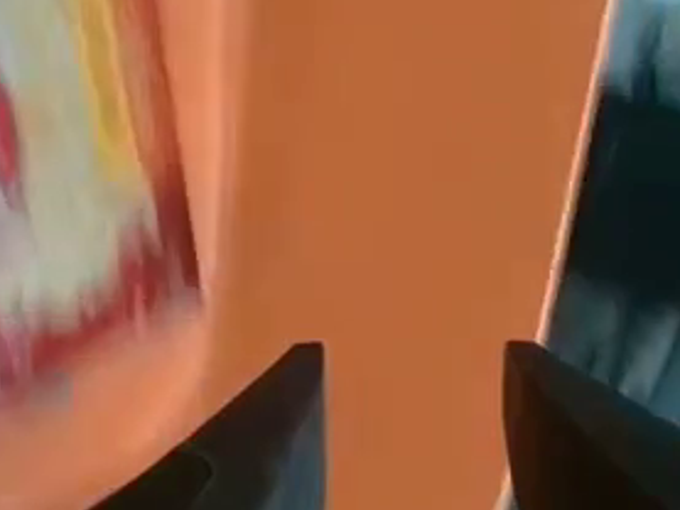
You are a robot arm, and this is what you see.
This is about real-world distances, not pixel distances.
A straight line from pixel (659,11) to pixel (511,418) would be 109.5 inches long.
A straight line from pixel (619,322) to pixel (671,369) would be 8.5 inches long.
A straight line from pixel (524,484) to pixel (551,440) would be 0.4 inches long.
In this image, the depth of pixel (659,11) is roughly 100.5 inches.
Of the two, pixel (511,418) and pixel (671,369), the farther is pixel (671,369).
